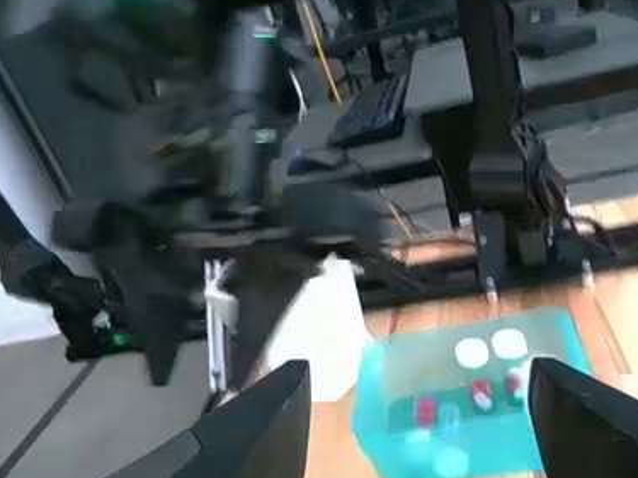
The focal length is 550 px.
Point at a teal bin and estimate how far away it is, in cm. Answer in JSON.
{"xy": [434, 438], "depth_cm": 40.1}
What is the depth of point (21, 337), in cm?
301.6
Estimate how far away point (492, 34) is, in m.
0.513
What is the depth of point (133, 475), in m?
0.062
